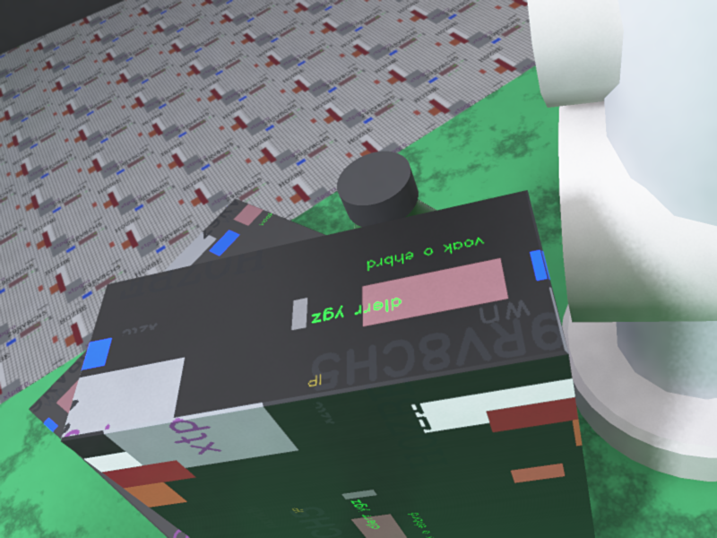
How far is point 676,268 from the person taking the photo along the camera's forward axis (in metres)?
0.259

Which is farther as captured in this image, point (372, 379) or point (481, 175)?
point (481, 175)

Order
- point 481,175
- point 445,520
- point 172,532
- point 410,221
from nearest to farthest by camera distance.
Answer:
point 410,221
point 445,520
point 172,532
point 481,175

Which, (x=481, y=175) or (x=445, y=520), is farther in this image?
(x=481, y=175)

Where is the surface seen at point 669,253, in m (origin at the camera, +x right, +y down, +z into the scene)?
(0.114, -0.006, 0.256)

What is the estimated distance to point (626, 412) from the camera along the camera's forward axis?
13.73 inches

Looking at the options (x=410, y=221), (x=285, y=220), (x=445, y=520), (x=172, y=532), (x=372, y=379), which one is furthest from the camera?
(x=285, y=220)

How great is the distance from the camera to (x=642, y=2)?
0.192m

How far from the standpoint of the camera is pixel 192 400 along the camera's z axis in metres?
0.199

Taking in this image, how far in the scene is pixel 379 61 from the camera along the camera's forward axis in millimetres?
2254

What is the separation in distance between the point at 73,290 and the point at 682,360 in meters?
1.911

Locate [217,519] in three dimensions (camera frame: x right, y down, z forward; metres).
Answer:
(-0.051, 0.090, 0.251)

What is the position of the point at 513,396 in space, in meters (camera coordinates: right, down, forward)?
(0.042, 0.035, 0.189)

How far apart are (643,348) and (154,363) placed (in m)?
0.237

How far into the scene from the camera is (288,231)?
0.473m

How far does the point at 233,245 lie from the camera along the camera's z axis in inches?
18.95

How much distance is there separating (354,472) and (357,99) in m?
2.019

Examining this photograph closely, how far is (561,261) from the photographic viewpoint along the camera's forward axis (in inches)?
18.27

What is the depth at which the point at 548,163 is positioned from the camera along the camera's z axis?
1.725 ft

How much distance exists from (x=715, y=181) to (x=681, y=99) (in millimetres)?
38

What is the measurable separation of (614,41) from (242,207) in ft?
1.103

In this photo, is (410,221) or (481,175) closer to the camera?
(410,221)

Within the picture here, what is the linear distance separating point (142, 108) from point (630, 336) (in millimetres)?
2444
